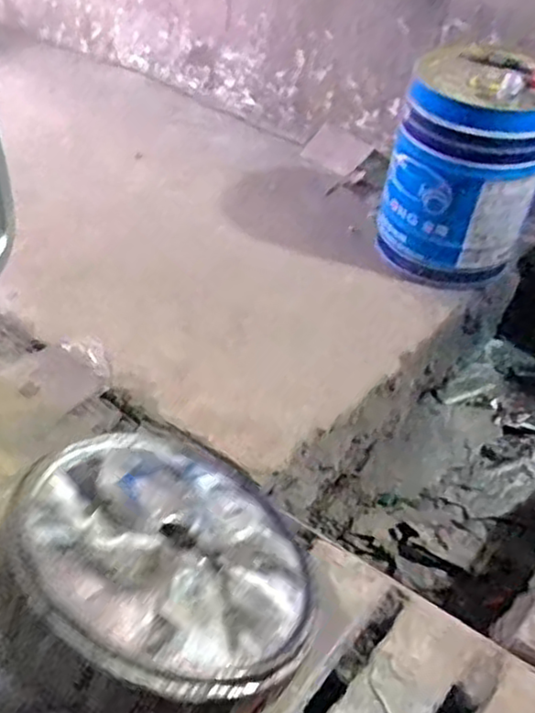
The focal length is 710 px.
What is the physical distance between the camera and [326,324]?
1.275 meters

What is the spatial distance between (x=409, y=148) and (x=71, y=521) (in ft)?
4.122

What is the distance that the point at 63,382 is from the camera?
1.127 metres

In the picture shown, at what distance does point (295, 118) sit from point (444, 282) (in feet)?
2.675

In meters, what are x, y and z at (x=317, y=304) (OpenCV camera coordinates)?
(0.087, -0.090, 1.288)

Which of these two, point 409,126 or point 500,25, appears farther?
point 500,25

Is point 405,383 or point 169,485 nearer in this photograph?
point 169,485

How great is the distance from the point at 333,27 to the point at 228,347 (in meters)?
0.914

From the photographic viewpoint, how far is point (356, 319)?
4.284 ft

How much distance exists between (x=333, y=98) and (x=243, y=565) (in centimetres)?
185.0

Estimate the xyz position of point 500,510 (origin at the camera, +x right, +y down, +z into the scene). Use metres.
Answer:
(0.422, 0.283, 1.320)

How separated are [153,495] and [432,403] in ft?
4.105

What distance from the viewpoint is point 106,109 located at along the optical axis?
179.7 centimetres

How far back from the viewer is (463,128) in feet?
4.143

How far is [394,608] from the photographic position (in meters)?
0.906

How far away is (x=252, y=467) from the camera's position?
1.051 m

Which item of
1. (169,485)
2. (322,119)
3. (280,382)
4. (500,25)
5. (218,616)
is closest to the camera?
(218,616)

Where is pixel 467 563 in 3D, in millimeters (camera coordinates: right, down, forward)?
(334, 348, 1206)

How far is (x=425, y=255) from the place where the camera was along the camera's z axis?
1.421 meters

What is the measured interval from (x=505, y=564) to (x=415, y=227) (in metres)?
0.630

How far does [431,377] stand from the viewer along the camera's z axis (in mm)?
1417

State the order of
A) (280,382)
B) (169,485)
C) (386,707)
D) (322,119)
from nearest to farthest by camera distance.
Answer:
(169,485)
(386,707)
(280,382)
(322,119)

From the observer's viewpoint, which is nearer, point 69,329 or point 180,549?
point 180,549
